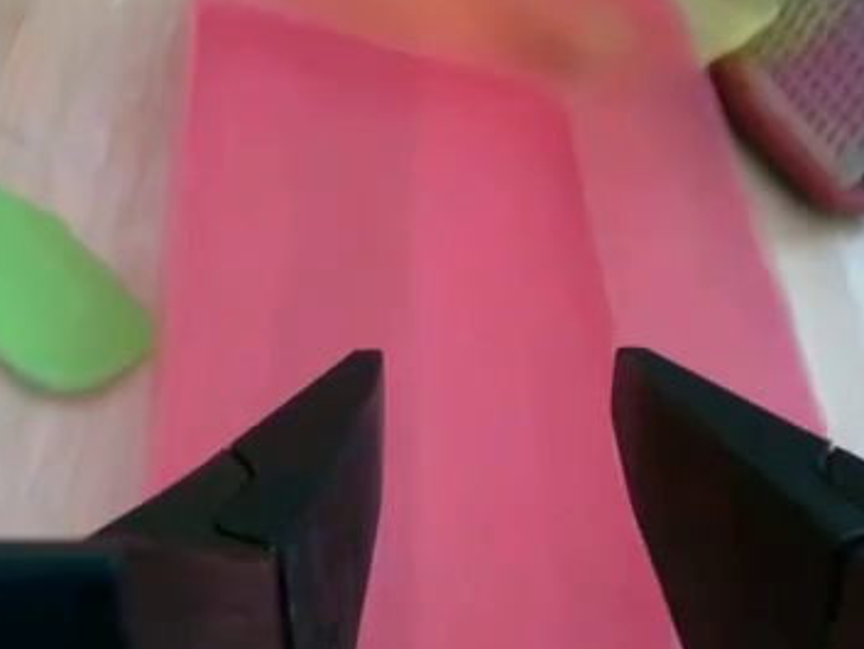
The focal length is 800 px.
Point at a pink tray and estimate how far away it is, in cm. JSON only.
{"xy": [456, 204], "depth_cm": 30.4}
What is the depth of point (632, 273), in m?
0.310
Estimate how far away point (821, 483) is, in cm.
6.7
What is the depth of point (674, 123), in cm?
30.3
